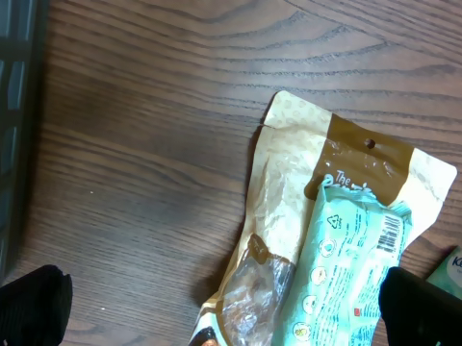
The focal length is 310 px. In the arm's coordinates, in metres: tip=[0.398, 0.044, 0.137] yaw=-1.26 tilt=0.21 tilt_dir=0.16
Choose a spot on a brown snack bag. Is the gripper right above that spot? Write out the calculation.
Brown snack bag: pixel (292, 221)
Spot straight below the gripper: (208, 171)
Error right in the picture ≈ 0.056 m
Error up in the picture ≈ -0.028 m
Picture right, in the arm's axes = (cos(yaw), sin(yaw)) = (cos(-1.26), sin(-1.26)) = (0.306, -0.952)
Picture up, in the arm's axes = (-sin(yaw), cos(yaw)) = (0.952, 0.306)
Move = error right × picture right + error up × picture up = 0.056 × (0.306, -0.952) + (-0.028) × (0.952, 0.306) = (-0.010, -0.062) m
Goal = tip + move = (0.398, 0.044) + (-0.010, -0.062) = (0.388, -0.018) m
Length of the move = √((-0.010)² + (-0.062)²) = 0.063 m
Lined up (within 0.02 m)? 0.063 ≥ 0.02, so no
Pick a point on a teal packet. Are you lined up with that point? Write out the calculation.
Teal packet: pixel (348, 269)
Spot straight below the gripper: (208, 171)
Error right in the picture ≈ 0.093 m
Error up in the picture ≈ -0.055 m
Picture right, in the arm's axes = (cos(yaw), sin(yaw)) = (cos(-1.26), sin(-1.26)) = (0.306, -0.952)
Picture up, in the arm's axes = (-sin(yaw), cos(yaw)) = (0.952, 0.306)
Move = error right × picture right + error up × picture up = 0.093 × (0.306, -0.952) + (-0.055) × (0.952, 0.306) = (-0.024, -0.105) m
Goal = tip + move = (0.398, 0.044) + (-0.024, -0.105) = (0.374, -0.061) m
Length of the move = √((-0.024)² + (-0.105)²) = 0.108 m
Lined up (within 0.02 m)? 0.108 ≥ 0.02, so no
